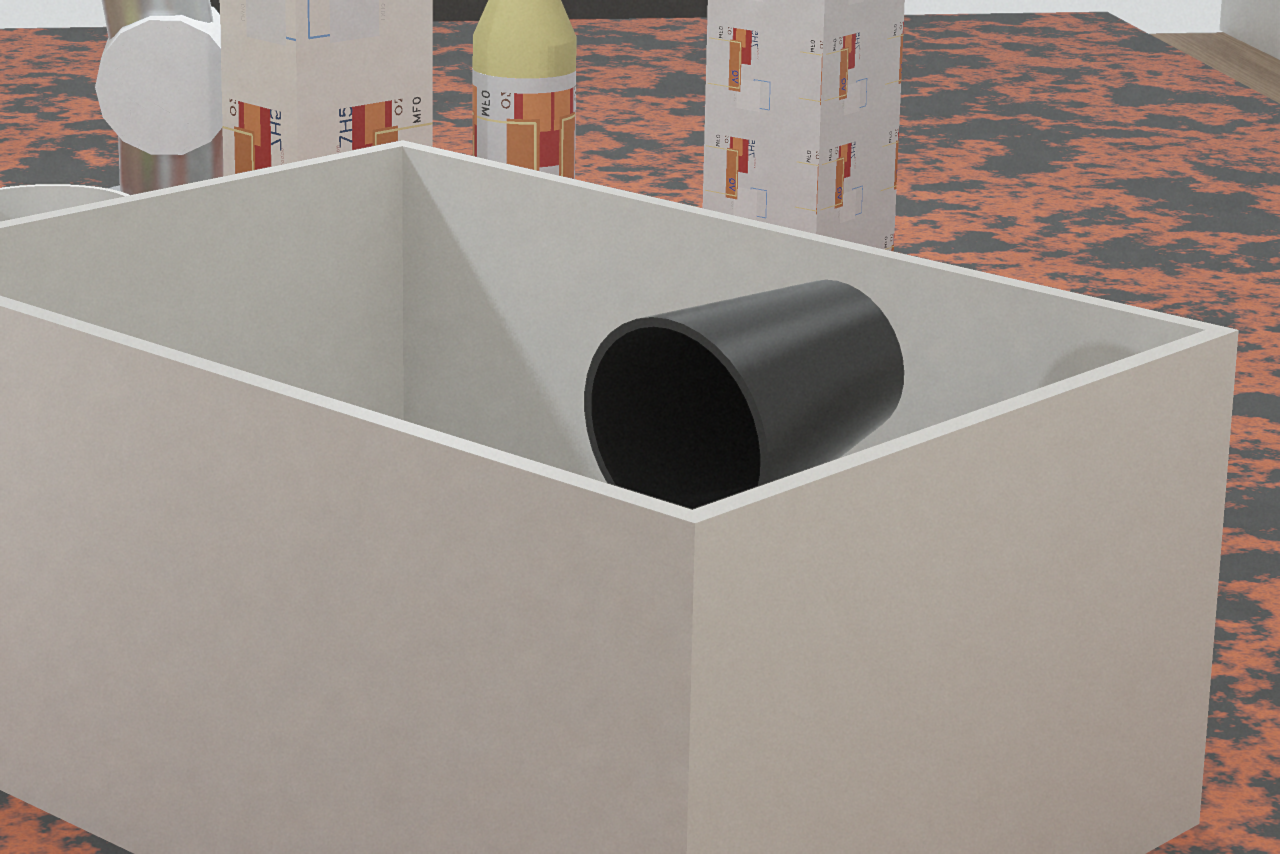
What's the camera depth reading for the cup at (x=699, y=417)? Use m.
about 0.98 m
How far is the point at (x=111, y=34) from where the picture was taken? Use m.
about 1.65 m
In the actual world, the cup at (x=699, y=417) is how far from the point at (x=57, y=452)? Use m.
about 0.20 m
From this vantage point, how far off is the point at (x=1230, y=643)? Use m.
about 1.19 m
Estimate the distance from the camera to the point at (x=731, y=212). Use m.
about 1.57 m
